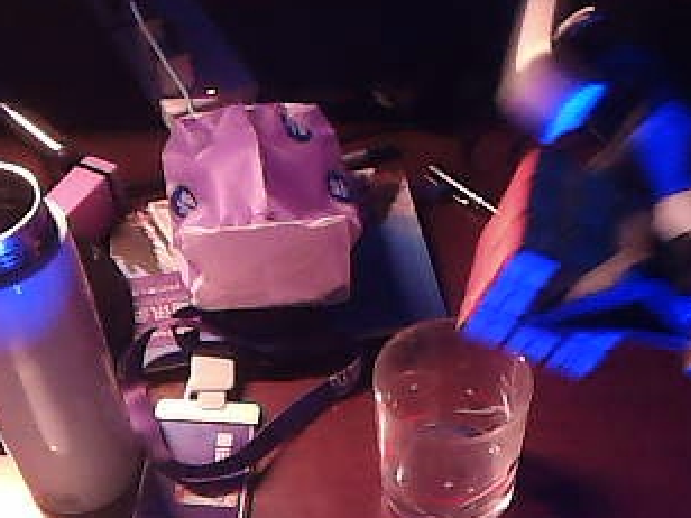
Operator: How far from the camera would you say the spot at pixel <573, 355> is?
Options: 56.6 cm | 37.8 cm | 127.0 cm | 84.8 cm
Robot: 37.8 cm
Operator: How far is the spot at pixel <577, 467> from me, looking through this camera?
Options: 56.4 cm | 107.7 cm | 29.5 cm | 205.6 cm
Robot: 56.4 cm
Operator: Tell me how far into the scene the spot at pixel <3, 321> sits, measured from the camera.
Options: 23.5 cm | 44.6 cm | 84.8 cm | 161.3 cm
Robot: 44.6 cm
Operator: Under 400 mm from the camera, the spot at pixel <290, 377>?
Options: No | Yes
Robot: No
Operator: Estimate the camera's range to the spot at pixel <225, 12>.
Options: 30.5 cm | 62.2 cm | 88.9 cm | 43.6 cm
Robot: 88.9 cm
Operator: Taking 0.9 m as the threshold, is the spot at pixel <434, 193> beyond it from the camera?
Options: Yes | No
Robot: No
